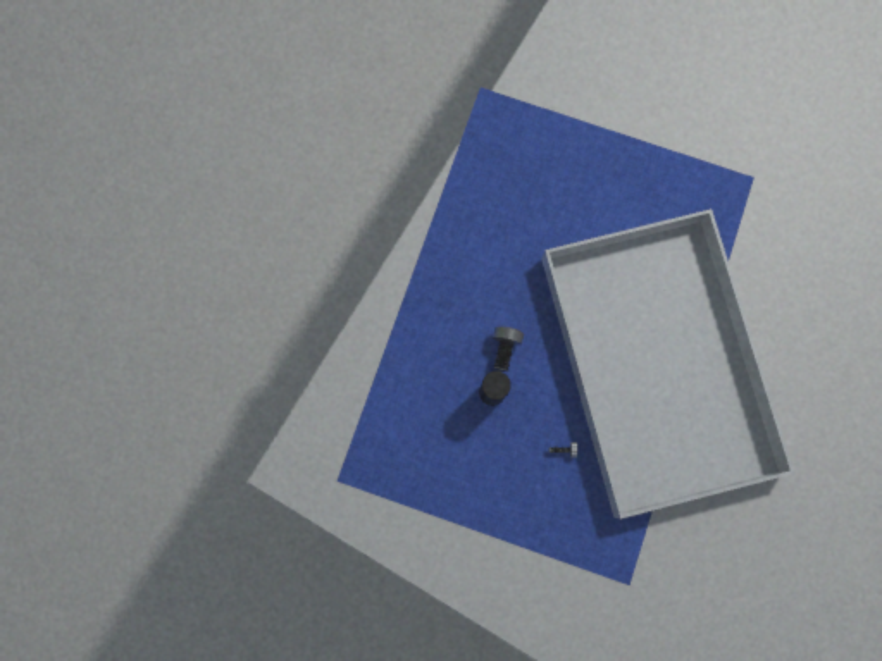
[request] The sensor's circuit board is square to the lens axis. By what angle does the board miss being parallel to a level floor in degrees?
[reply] 10°.
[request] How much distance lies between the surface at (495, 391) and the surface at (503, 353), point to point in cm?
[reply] 6 cm.
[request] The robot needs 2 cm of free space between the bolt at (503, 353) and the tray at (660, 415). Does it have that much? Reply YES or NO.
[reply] YES.
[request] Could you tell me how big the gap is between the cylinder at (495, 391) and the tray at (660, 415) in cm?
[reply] 7 cm.
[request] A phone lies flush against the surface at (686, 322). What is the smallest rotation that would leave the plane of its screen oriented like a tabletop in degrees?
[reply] 0°.
